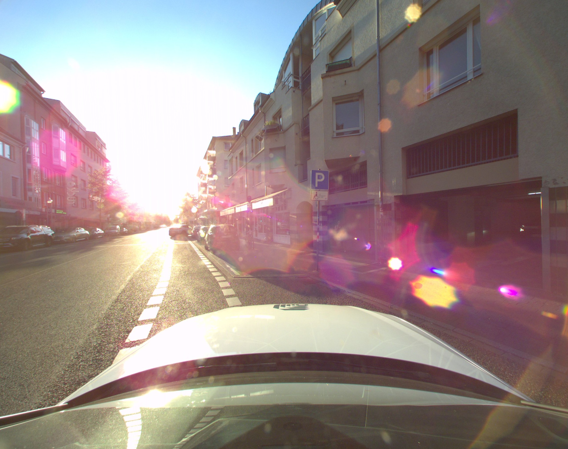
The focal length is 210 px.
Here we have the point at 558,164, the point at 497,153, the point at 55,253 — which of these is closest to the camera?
the point at 558,164

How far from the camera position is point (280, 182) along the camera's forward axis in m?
14.2

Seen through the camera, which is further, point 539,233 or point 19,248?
point 19,248

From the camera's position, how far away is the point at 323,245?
1071 cm

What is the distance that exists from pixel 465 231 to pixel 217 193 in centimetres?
3438

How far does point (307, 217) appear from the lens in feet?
44.5

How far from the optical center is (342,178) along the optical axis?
1123 cm

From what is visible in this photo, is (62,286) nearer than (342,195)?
Yes

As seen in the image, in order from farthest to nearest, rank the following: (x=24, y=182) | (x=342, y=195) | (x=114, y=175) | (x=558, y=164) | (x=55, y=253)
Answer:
(x=114, y=175), (x=24, y=182), (x=55, y=253), (x=342, y=195), (x=558, y=164)

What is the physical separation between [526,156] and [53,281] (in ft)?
39.6

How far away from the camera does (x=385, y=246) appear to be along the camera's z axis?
290 inches

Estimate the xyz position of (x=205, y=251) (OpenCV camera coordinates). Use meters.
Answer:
(-4.89, 1.67, 12.66)

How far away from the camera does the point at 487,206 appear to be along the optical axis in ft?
34.9

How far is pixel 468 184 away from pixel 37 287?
11354mm

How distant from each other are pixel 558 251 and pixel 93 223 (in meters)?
53.9

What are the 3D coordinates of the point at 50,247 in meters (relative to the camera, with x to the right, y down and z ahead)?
(-19.73, 1.97, 17.68)

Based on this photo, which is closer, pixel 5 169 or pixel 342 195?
pixel 342 195

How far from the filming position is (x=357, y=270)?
6684 mm

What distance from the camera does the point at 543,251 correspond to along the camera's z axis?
13.9 ft

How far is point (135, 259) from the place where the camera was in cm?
978

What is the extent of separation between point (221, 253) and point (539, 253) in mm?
11355

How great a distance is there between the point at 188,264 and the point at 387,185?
802 cm

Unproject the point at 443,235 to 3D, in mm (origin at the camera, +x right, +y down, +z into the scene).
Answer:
(6769, 539, 9260)
